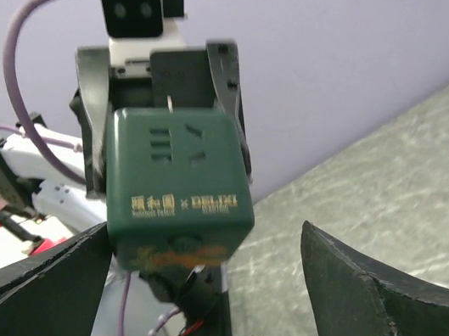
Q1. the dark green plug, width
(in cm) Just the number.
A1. 5.5

